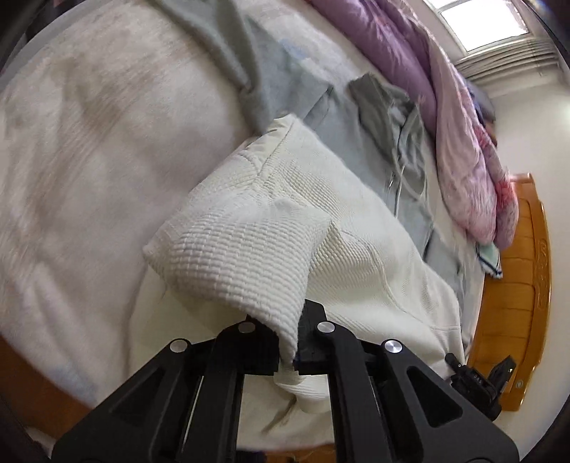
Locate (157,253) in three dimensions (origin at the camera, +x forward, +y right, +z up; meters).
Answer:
(0.094, -0.062, -0.011)

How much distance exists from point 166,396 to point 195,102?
0.264 meters

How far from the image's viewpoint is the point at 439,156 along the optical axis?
1.832ft

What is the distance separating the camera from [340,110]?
12.61 inches

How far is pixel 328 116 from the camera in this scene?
306 millimetres

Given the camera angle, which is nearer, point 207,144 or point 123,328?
point 123,328

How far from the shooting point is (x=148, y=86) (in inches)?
7.03

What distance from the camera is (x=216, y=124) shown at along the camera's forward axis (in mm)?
218

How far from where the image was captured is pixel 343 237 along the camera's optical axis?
12.4 centimetres

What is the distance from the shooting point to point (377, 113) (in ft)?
1.124

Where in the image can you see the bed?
[89,124]

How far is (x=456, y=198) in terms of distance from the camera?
0.582 metres

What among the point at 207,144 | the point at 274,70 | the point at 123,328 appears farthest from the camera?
the point at 274,70

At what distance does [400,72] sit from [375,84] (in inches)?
10.28

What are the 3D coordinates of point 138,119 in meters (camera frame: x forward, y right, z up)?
(0.179, -0.162, 0.123)

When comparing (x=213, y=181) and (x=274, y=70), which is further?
(x=274, y=70)

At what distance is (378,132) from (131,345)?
1.593ft

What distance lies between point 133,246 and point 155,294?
0.051 m
